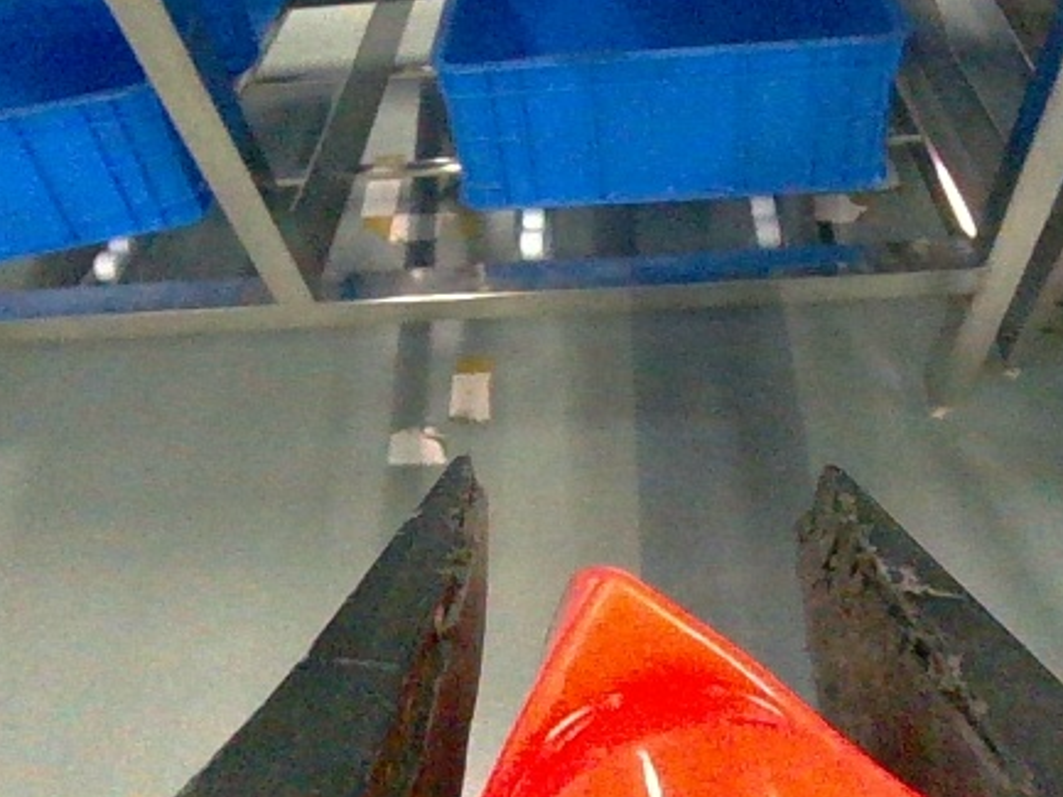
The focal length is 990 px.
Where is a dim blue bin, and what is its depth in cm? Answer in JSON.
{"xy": [708, 77], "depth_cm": 88.9}
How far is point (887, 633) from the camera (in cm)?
7.6
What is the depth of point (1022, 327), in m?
1.031
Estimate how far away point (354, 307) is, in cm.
95.3
